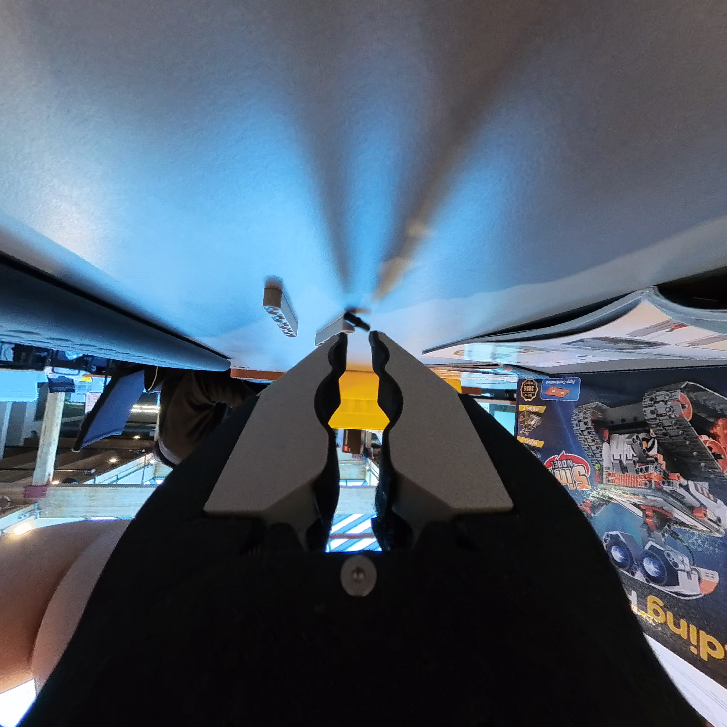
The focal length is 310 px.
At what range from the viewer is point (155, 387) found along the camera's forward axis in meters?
1.082

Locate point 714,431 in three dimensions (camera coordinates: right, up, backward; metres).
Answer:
(0.264, -0.051, -0.229)

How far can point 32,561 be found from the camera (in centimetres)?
24.5

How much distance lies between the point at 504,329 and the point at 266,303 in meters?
0.126

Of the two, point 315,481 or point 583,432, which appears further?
point 583,432

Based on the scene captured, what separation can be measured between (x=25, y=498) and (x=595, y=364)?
23.208ft

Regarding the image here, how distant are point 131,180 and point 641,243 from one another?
0.117 m

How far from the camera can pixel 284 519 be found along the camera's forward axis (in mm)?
65

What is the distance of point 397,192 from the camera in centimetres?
6.2

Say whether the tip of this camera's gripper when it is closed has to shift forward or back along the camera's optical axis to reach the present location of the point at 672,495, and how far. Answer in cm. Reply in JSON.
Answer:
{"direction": "forward", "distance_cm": 9.5}

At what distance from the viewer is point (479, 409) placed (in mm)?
90

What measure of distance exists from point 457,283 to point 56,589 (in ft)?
1.230

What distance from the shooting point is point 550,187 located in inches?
2.26

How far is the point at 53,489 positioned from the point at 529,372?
678.7cm

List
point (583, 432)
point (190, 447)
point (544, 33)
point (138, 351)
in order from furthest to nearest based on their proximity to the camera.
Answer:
point (190, 447)
point (583, 432)
point (138, 351)
point (544, 33)

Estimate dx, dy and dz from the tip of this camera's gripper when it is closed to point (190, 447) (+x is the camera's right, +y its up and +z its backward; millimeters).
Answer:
(-577, -294, -868)

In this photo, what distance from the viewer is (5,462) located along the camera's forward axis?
193.52 inches

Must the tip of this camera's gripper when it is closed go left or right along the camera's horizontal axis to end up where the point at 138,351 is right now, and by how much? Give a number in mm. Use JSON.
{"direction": "left", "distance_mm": 163}

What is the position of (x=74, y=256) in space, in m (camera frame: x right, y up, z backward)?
(-0.101, 0.038, -0.107)

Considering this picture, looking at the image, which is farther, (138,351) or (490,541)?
(138,351)

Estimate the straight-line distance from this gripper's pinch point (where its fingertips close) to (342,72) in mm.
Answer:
116

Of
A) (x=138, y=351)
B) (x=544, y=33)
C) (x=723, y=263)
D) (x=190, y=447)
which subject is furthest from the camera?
(x=190, y=447)

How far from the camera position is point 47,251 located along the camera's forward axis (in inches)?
4.14

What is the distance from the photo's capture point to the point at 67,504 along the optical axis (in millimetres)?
4752

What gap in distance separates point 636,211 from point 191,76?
0.083 metres

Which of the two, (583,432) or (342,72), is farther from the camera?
(583,432)

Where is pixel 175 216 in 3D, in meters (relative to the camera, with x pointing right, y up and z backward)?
(-0.047, 0.037, -0.076)
